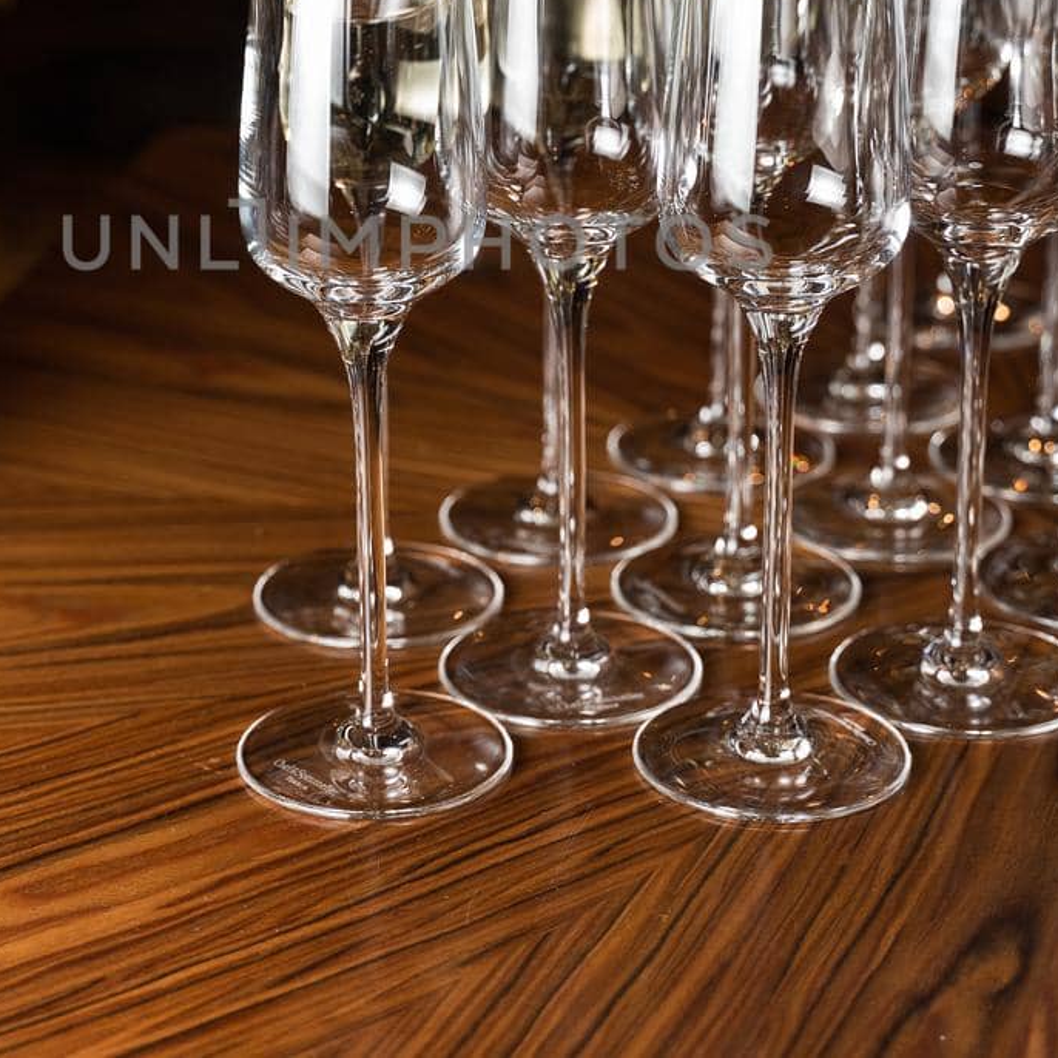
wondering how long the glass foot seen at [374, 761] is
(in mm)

68mm

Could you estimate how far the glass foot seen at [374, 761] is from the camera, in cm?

99.9cm

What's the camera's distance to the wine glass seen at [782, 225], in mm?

950mm

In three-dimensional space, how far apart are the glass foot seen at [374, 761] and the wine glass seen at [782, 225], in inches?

6.7in

